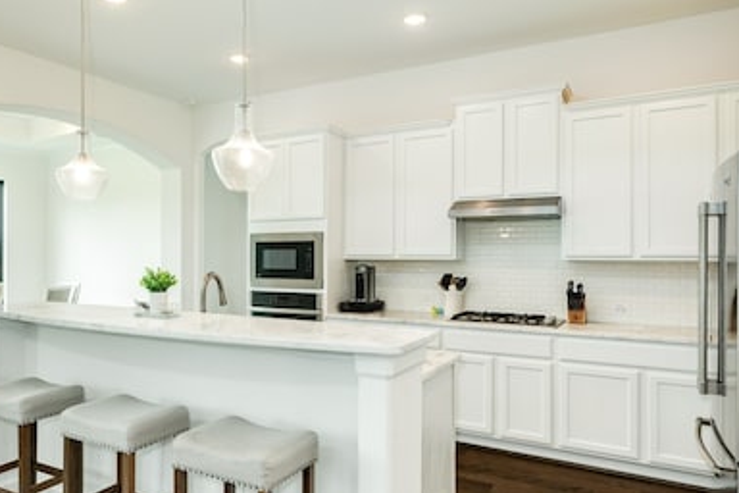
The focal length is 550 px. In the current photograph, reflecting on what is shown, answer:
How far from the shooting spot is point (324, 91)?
522cm

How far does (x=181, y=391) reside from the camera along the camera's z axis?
2.43m

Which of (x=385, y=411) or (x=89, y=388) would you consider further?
(x=89, y=388)

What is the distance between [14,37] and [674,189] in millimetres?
4663

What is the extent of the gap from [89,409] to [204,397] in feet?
1.56

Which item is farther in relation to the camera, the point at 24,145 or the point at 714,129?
the point at 24,145

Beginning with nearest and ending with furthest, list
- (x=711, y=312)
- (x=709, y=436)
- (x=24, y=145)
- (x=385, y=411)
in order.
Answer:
(x=385, y=411) → (x=711, y=312) → (x=709, y=436) → (x=24, y=145)

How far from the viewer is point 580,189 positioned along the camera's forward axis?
396 centimetres

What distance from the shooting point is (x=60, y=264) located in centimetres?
781

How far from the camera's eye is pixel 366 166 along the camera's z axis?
4.69 metres

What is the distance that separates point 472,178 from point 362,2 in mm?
1486

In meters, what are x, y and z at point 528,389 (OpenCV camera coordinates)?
(1.02, 0.95, 3.75)

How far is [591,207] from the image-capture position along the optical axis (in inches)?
155

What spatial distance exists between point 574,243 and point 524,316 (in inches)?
24.5

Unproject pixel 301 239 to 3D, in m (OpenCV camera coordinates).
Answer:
(-0.60, -0.05, 4.65)

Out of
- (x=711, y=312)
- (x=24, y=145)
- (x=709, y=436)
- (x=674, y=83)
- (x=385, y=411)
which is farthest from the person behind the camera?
(x=24, y=145)

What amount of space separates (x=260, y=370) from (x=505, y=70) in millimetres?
3295

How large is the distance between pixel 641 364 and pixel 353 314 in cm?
202

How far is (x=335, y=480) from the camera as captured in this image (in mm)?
2109

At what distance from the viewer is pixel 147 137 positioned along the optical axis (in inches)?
207

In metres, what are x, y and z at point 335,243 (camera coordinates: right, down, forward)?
(-0.31, -0.02, 4.67)

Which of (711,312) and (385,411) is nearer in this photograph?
(385,411)

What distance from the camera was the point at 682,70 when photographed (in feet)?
13.1
